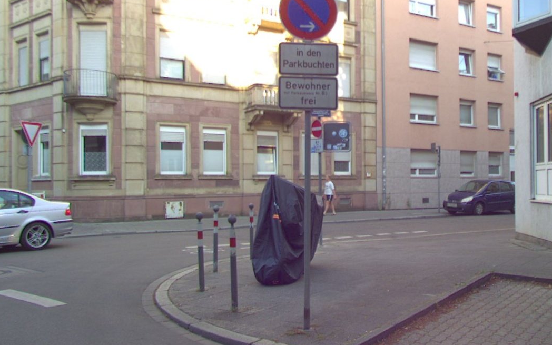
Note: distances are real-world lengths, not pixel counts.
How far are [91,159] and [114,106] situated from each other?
4.82 m

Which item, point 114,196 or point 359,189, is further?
point 359,189

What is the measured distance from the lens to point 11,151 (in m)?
22.9

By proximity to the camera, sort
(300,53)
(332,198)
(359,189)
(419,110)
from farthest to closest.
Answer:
(419,110), (359,189), (332,198), (300,53)

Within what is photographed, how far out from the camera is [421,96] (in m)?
26.5

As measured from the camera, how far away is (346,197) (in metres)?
24.0

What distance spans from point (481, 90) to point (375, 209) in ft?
31.8

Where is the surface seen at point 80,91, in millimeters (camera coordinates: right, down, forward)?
(-6970, -2845, 19863)

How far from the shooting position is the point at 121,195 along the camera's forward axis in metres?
19.7

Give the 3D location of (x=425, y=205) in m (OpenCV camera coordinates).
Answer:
(7.64, 1.63, 26.10)

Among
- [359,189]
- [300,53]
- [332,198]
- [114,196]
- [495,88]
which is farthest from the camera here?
[495,88]

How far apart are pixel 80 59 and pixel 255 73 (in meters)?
6.53

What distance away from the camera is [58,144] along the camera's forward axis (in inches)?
786

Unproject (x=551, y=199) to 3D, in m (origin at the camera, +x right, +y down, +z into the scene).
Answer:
(5.62, 0.53, 10.19)

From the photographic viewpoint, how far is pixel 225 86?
21681mm

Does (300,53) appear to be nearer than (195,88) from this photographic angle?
Yes

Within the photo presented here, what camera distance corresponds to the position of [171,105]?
67.6 feet

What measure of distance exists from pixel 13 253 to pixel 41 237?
0.71 m

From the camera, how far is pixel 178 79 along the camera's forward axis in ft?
69.2

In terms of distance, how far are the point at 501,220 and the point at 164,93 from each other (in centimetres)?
1402

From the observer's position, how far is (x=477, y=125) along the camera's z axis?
2797 centimetres

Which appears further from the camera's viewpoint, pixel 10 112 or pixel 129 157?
pixel 10 112

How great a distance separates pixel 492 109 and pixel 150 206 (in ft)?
66.3
